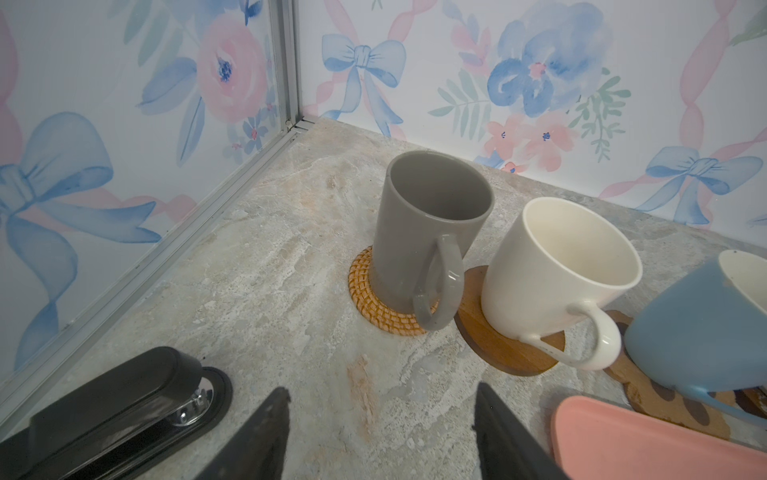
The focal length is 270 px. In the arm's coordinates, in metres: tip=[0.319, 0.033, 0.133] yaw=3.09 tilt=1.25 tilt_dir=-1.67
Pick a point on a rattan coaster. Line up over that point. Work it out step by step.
Rattan coaster: pixel (372, 307)
Going straight down, the gripper lands at: (351, 457)
Error right in the picture ≈ 0.012 m
Error up in the picture ≈ 0.104 m
Picture right, in the arm's axes = (cos(yaw), sin(yaw)) = (cos(3.09), sin(3.09)) = (-0.999, 0.052)
Picture up, in the arm's axes = (-sin(yaw), cos(yaw)) = (-0.052, -0.999)
Move = error right × picture right + error up × picture up = 0.012 × (-0.999, 0.052) + 0.104 × (-0.052, -0.999) = (-0.017, -0.103) m
New position = tip + move = (0.319, 0.033) + (-0.017, -0.103) = (0.302, -0.070) m
Distance to move = √((-0.017)² + (-0.103)²) = 0.104 m
Lined up to begin with (within 0.02 m)? 0.104 ≥ 0.02, so no
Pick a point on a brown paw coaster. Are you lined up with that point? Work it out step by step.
Brown paw coaster: pixel (647, 394)
Going straight down, the gripper lands at: (351, 457)
Error right in the picture ≈ 0.256 m
Error up in the picture ≈ 0.047 m
Picture right, in the arm's axes = (cos(yaw), sin(yaw)) = (cos(3.09), sin(3.09)) = (-0.999, 0.052)
Picture up, in the arm's axes = (-sin(yaw), cos(yaw)) = (-0.052, -0.999)
Move = error right × picture right + error up × picture up = 0.256 × (-0.999, 0.052) + 0.047 × (-0.052, -0.999) = (-0.258, -0.034) m
New position = tip + move = (0.319, 0.033) + (-0.258, -0.034) = (0.061, -0.001) m
Distance to move = √((-0.258)² + (-0.034)²) = 0.260 m
Lined up (within 0.02 m)? 0.260 ≥ 0.02, so no
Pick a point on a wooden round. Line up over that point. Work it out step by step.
Wooden round: pixel (497, 345)
Going straight down, the gripper lands at: (351, 457)
Error right in the picture ≈ 0.122 m
Error up in the picture ≈ 0.075 m
Picture right, in the arm's axes = (cos(yaw), sin(yaw)) = (cos(3.09), sin(3.09)) = (-0.999, 0.052)
Picture up, in the arm's axes = (-sin(yaw), cos(yaw)) = (-0.052, -0.999)
Move = error right × picture right + error up × picture up = 0.122 × (-0.999, 0.052) + 0.075 × (-0.052, -0.999) = (-0.126, -0.069) m
New position = tip + move = (0.319, 0.033) + (-0.126, -0.069) = (0.193, -0.036) m
Distance to move = √((-0.126)² + (-0.069)²) = 0.144 m
Lined up to begin with (within 0.02 m)? 0.144 ≥ 0.02, so no
